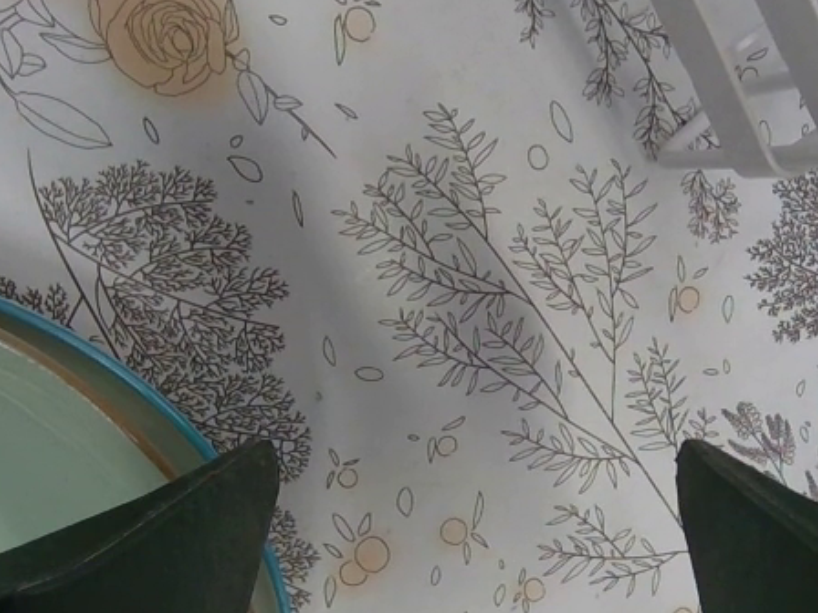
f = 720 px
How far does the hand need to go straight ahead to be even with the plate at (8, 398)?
7 millimetres
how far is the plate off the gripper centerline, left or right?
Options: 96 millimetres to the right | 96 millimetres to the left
96 millimetres to the left
